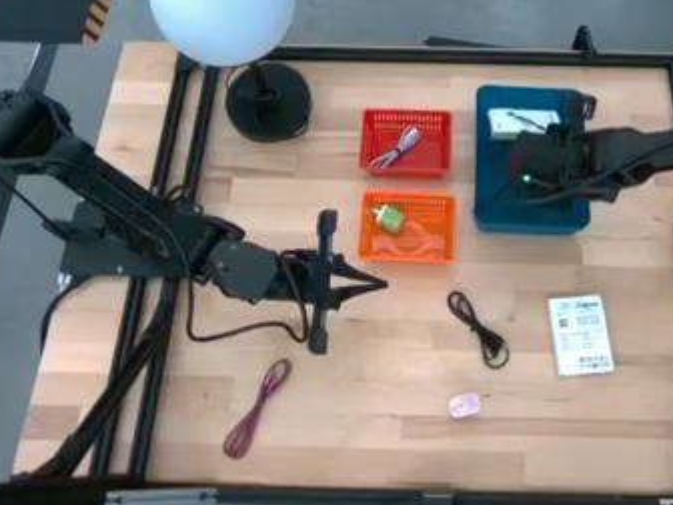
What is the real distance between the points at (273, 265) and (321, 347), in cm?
11.8
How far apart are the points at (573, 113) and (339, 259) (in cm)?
39.9
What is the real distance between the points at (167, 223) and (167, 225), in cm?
0.2
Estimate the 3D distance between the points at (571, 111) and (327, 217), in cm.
38.7
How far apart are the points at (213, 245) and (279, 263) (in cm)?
8.3
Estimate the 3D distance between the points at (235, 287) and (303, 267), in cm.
8.6
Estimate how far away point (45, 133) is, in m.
0.738
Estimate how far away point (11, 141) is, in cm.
70.4
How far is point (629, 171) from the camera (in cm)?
77.8
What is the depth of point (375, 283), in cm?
84.1
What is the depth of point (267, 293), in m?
0.793
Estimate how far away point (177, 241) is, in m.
0.764
